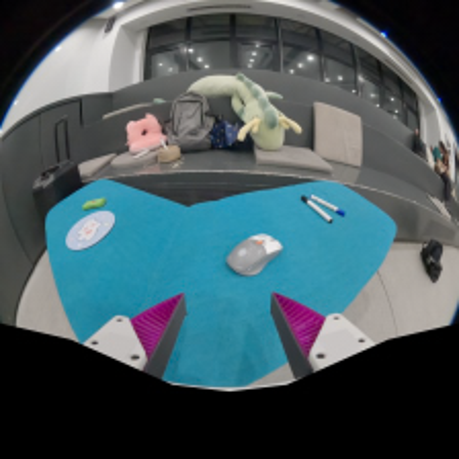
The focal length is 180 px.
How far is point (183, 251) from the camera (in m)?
0.388
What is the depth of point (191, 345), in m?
0.225
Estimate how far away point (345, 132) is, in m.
1.031
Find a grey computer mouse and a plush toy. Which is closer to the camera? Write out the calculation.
Grey computer mouse: pixel (248, 257), depth ≈ 33.9 cm
Plush toy: pixel (265, 123), depth ≈ 88.4 cm
Comparison: 33.9 < 88.4
Closer to the camera: grey computer mouse
